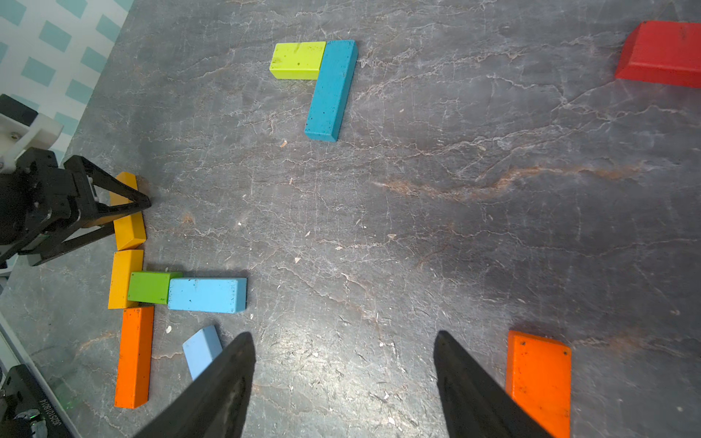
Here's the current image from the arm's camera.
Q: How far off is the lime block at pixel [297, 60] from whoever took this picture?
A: Roughly 24.8 cm from the viewpoint.
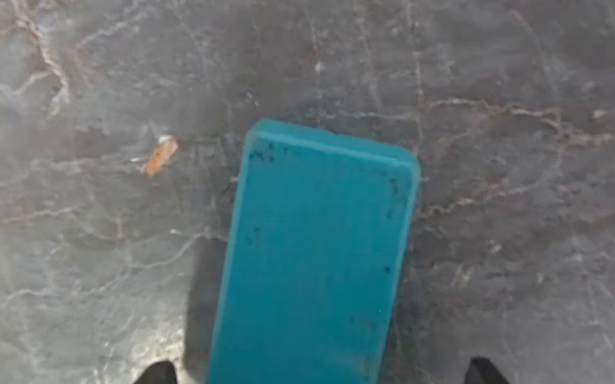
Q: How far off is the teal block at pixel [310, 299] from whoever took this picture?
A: Roughly 9.1 cm from the viewpoint.
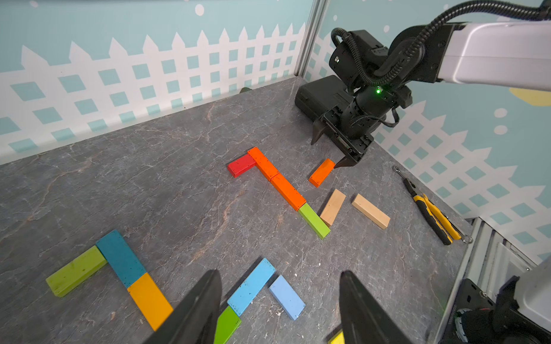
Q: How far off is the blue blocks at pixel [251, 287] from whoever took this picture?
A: Roughly 33.0 cm from the viewpoint.
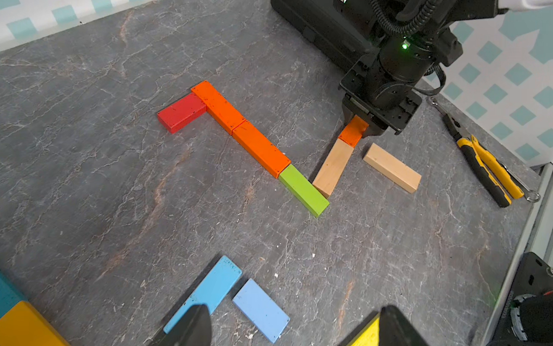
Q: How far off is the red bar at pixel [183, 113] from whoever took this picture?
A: Roughly 40.5 cm from the viewpoint.
